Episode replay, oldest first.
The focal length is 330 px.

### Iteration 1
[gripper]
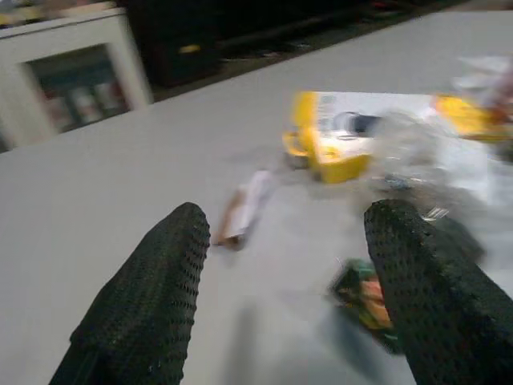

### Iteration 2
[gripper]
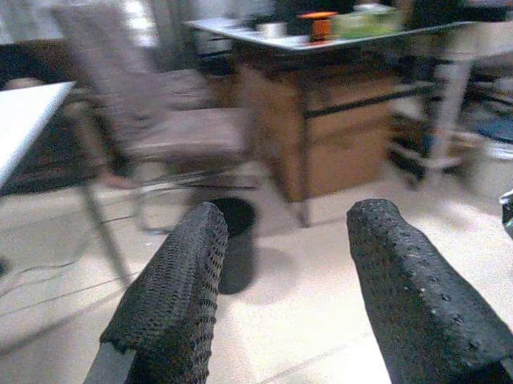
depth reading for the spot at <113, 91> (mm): 1119
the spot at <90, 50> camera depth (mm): 1064
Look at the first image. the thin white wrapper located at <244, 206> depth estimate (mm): 286
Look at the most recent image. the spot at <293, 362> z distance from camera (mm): 897
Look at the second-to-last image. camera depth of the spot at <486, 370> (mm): 55
